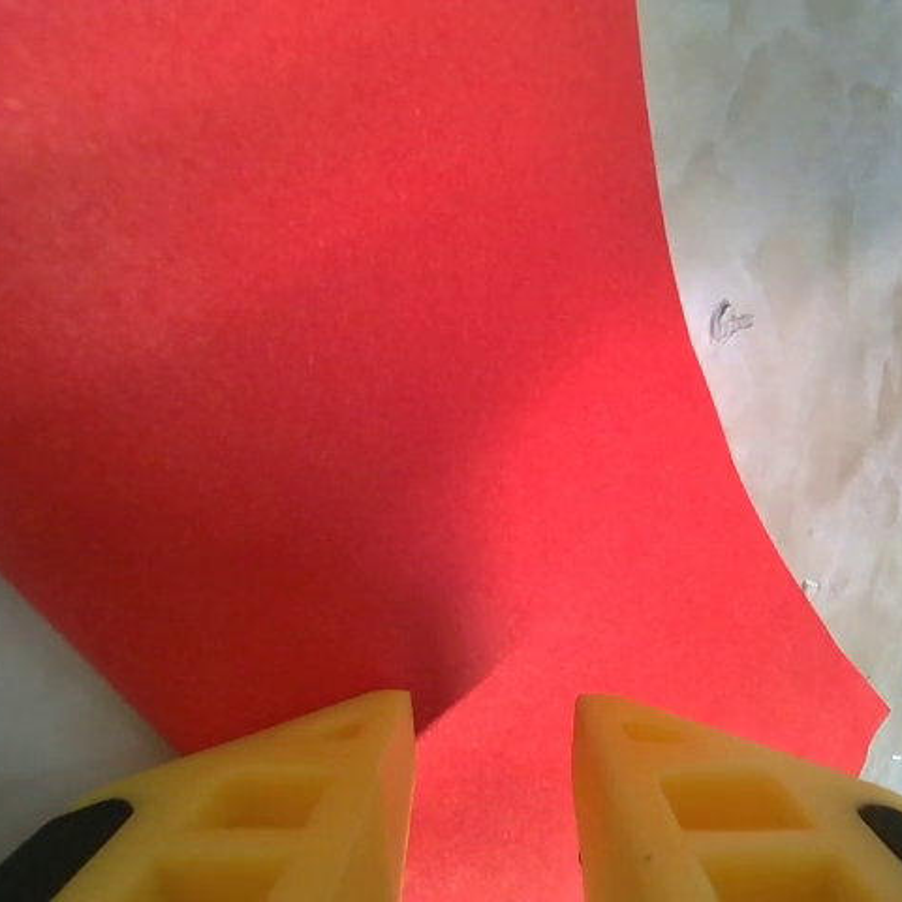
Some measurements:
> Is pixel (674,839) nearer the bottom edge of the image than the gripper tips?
yes
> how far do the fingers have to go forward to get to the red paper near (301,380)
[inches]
0.3in
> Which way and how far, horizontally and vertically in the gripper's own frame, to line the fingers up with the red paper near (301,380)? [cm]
2.1cm to the left / 4.4cm up
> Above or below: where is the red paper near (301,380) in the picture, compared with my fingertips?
above
